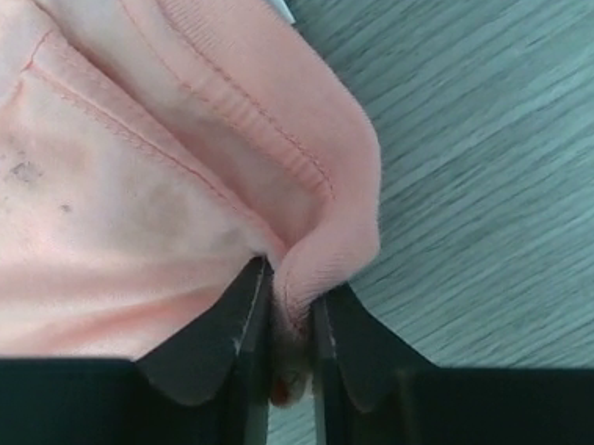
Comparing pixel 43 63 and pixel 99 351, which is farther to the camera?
pixel 99 351

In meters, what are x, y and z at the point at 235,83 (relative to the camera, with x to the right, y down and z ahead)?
(-0.014, -0.032, 0.141)

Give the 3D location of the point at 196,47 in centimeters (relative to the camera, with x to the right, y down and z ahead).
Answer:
(-2.3, -4.0, 14.0)

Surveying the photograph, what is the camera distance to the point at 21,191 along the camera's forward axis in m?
0.155

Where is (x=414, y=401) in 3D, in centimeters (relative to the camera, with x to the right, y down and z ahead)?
(0.7, 1.1, 3.7)

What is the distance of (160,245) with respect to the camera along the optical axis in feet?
0.511

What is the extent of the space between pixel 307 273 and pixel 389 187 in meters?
0.030

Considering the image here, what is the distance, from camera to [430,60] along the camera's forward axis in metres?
0.136

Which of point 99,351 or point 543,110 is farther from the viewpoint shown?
point 99,351

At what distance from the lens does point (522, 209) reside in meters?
0.141

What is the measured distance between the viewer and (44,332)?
0.168m

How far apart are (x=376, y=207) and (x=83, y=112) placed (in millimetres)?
74

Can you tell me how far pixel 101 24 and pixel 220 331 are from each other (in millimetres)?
86

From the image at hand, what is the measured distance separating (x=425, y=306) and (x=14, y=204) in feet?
0.349

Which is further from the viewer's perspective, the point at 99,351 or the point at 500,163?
the point at 99,351

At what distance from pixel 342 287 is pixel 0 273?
0.310ft

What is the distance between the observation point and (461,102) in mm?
137

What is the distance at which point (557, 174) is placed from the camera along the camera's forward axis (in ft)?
0.452

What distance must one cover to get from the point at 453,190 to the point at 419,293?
27mm

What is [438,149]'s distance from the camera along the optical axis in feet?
0.461

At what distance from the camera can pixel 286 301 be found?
0.439 ft
